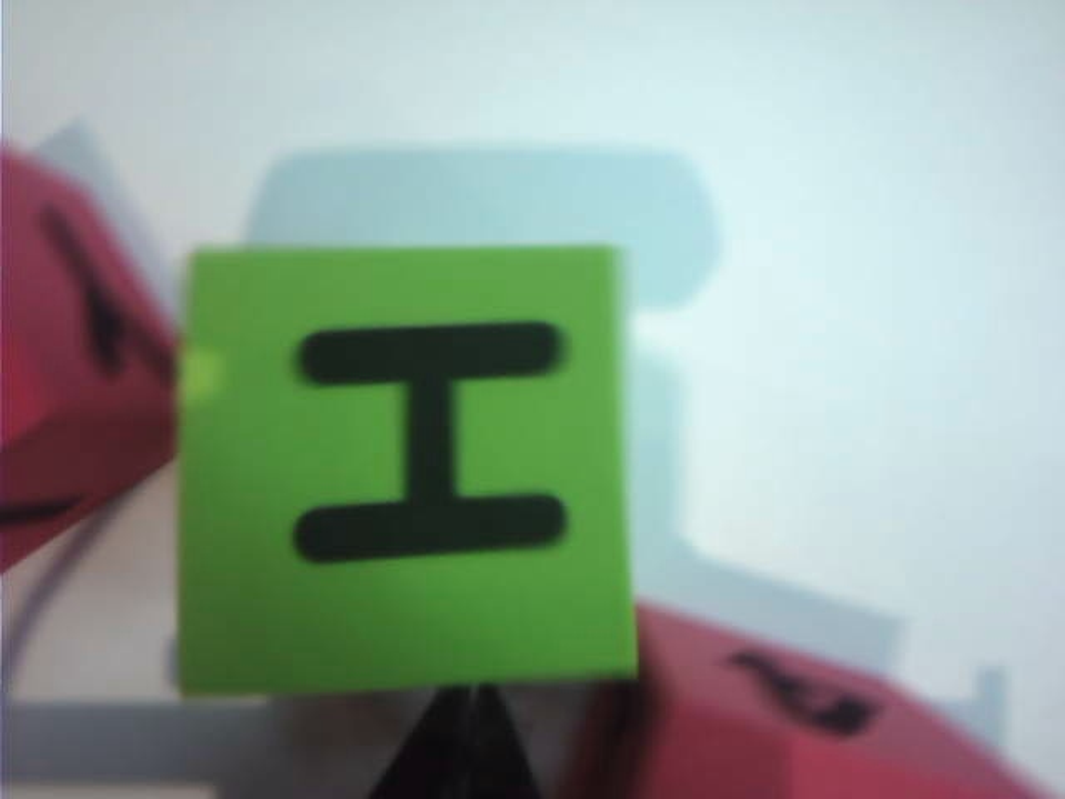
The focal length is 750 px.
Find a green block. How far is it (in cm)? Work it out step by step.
Location: (283, 445)
Endpoints: (182, 472), (621, 469)
Size in the image = √((621 - 182)² + (472 - 469)²) = 439 px
Real size ≈ 4.8 cm
Distance from the camera = focal length · real size / size in the image = 750 · 4.8 / 439 = 8.2 cm
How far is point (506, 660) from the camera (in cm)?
8.2
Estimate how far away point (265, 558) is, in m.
0.082
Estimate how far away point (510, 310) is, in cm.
8.5
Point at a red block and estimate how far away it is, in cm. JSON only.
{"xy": [87, 342], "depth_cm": 10.4}
